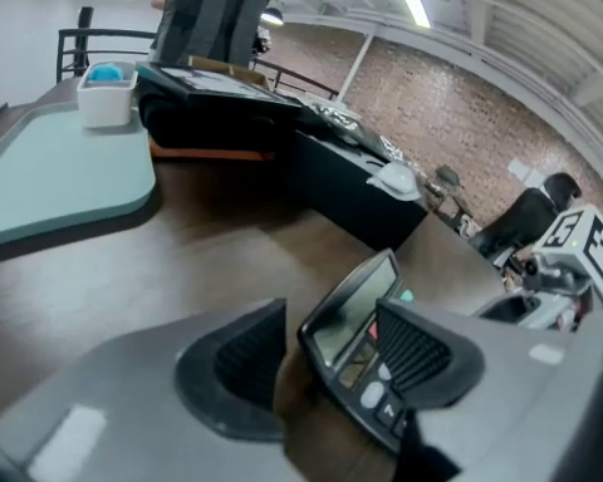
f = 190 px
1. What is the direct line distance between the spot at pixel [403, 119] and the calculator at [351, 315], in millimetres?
roughly 3759 millimetres
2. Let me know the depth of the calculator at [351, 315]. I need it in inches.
Looks like 4.8 inches.
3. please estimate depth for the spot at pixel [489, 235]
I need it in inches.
I'd say 33.7 inches.
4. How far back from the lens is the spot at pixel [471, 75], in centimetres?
It's roughly 154.6 centimetres from the lens.
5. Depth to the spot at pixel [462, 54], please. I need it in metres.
Maybe 1.440 metres.
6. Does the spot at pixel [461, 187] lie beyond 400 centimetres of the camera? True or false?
False.
